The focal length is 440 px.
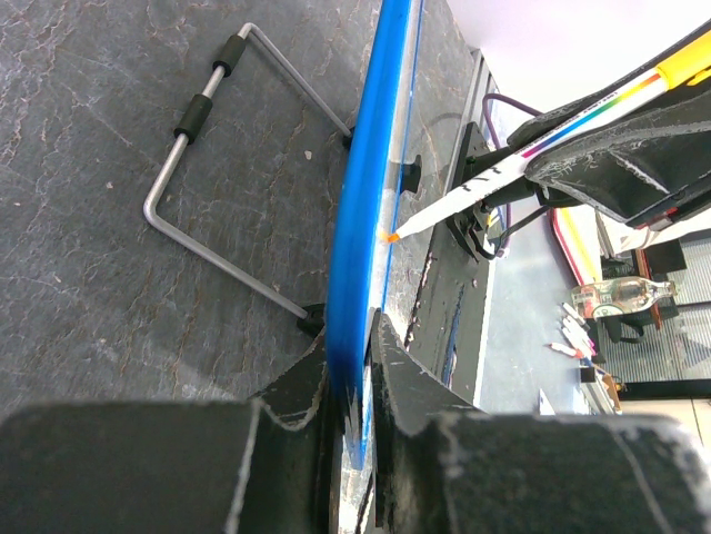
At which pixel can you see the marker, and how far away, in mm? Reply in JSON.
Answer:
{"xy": [522, 156], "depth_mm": 185}

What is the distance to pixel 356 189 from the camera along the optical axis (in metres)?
0.08

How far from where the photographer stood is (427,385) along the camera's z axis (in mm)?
89

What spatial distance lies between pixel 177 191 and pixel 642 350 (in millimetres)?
3816

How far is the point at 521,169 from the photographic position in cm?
18.7

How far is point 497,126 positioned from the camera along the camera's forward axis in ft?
2.24

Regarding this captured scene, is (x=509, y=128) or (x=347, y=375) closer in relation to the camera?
(x=347, y=375)

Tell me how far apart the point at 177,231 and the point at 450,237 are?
30.5 cm

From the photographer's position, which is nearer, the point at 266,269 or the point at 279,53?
the point at 266,269

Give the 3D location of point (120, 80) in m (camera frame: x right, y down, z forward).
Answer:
(-0.108, -0.083, 0.192)

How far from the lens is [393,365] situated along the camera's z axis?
0.10 metres

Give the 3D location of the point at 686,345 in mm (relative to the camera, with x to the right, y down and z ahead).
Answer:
(2300, 550, 3063)

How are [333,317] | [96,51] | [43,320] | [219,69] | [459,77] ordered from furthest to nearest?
[459,77] > [219,69] > [96,51] > [43,320] > [333,317]

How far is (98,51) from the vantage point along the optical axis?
0.19 metres

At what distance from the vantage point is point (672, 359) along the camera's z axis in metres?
3.07

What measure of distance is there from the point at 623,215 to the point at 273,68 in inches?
8.74

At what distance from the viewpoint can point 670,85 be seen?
0.552 ft

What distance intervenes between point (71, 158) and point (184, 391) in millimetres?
105
